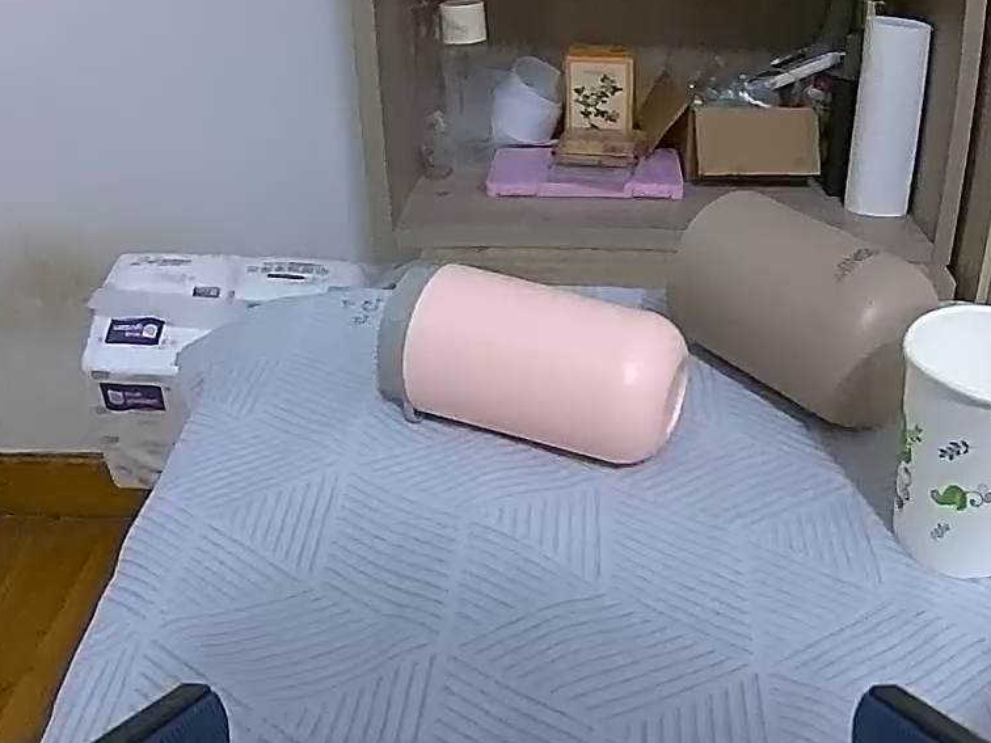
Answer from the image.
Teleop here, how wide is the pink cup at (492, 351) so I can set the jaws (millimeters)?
Around 60 mm, I'd say.
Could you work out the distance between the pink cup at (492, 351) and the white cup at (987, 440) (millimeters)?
That's roughly 186 mm.
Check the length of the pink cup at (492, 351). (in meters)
Estimated 0.122 m.
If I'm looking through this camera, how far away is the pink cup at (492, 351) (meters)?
It's roughly 0.375 m from the lens.
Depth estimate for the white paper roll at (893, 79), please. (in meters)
Somewhere near 0.748 m.
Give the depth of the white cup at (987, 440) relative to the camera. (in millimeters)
Roughly 294 mm.
